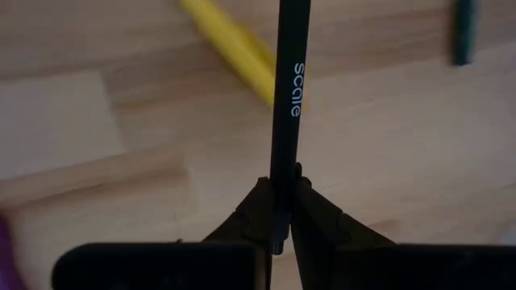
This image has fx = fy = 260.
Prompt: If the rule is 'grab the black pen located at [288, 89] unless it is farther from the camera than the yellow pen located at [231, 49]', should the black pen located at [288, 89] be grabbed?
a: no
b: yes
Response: b

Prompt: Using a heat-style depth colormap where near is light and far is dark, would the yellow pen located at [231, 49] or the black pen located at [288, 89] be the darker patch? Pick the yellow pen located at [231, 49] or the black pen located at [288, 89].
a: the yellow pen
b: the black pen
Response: a

